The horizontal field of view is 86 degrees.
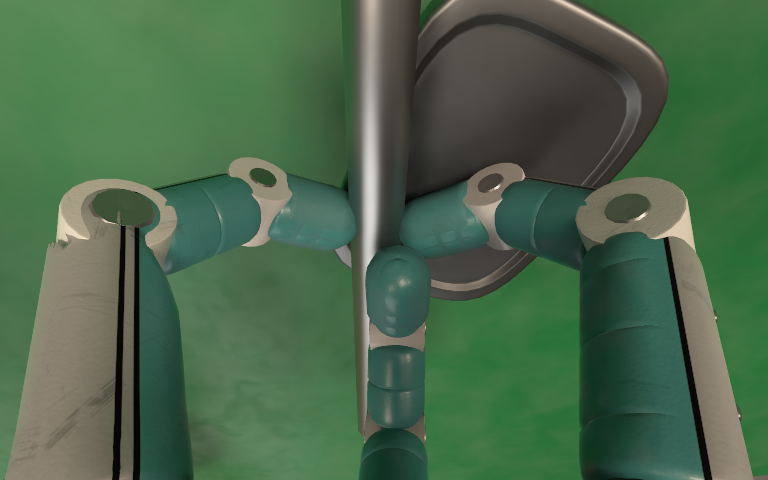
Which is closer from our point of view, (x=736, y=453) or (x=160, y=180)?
(x=736, y=453)

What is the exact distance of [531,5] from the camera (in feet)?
0.28

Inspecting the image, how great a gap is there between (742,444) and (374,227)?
8.1cm

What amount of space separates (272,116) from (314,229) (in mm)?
79

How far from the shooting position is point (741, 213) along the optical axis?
202 mm

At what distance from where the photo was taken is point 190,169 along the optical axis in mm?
179

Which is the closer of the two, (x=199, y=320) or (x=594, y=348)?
(x=594, y=348)

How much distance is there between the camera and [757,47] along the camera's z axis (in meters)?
0.15

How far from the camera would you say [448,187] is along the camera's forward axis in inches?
4.35

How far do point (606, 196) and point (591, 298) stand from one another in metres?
0.02

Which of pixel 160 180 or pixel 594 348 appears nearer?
pixel 594 348

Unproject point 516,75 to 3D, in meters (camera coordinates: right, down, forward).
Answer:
(0.031, -0.039, 0.098)

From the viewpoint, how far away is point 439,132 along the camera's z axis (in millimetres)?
109

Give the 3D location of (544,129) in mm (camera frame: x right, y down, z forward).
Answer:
(41, -29, 107)

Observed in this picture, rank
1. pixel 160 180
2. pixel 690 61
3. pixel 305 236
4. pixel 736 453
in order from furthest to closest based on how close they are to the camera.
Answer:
pixel 160 180 > pixel 690 61 > pixel 305 236 > pixel 736 453

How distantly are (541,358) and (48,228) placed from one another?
0.29 m

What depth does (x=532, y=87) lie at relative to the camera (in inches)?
3.93

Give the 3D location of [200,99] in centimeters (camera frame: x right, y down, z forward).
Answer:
(-7.1, -5.4, 16.0)

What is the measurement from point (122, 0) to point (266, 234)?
0.336 feet

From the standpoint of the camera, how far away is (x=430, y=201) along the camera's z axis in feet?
0.36

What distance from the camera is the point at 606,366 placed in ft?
0.19

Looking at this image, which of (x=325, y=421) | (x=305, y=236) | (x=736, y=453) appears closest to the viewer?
(x=736, y=453)

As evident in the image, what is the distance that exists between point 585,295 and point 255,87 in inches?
5.43
